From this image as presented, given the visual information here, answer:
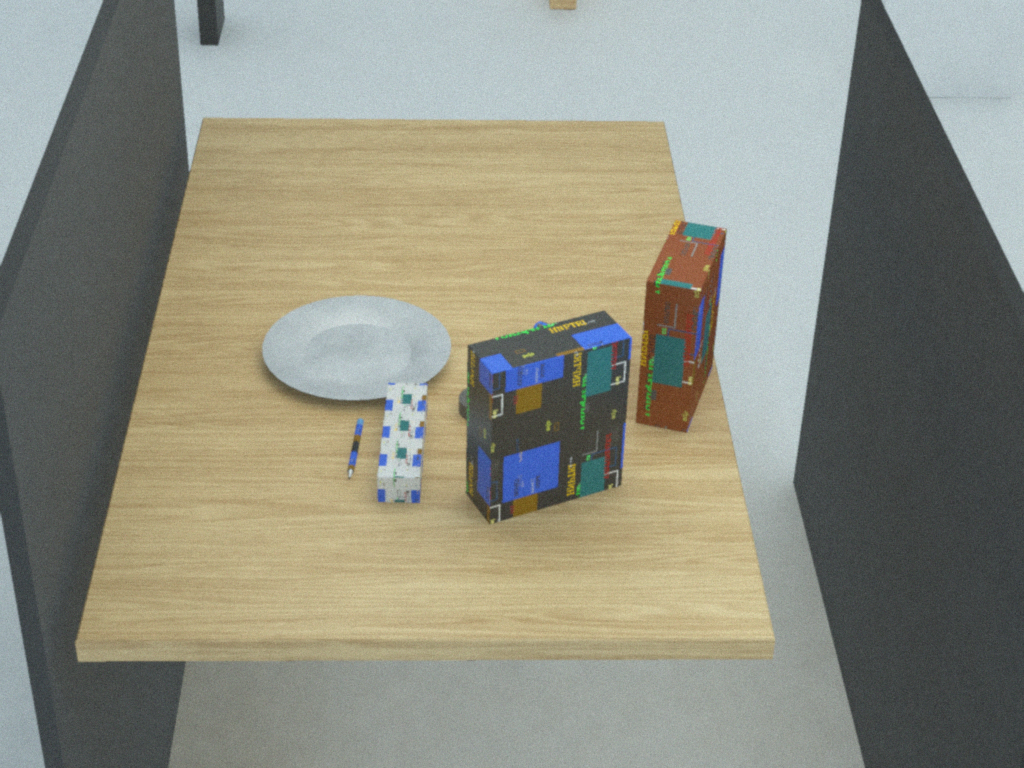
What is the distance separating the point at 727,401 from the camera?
11.310ft

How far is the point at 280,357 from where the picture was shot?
224.0cm

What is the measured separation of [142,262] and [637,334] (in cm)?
66.3

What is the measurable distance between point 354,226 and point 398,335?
0.288 meters

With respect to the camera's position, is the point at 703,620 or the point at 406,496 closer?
the point at 703,620

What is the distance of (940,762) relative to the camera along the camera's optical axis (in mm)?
2279

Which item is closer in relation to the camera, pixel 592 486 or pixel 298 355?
pixel 592 486

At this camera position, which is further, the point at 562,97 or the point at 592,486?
the point at 562,97

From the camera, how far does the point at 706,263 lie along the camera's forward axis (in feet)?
6.842

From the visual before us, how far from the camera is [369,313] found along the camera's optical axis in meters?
2.331

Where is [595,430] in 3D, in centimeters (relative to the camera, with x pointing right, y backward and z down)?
(9.1, -200.0, 5.1)

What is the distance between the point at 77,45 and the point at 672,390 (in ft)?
9.829

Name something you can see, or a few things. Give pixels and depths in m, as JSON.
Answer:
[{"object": "pen", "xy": [355, 447], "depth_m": 2.100}, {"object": "box", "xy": [402, 443], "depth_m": 2.061}]

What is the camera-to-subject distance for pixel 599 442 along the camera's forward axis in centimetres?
201.3

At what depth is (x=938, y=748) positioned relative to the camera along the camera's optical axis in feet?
7.509

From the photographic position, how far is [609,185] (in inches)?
104.16

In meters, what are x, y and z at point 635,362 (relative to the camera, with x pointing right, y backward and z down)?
(0.154, -2.271, -0.027)

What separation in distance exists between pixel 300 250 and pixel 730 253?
5.290ft
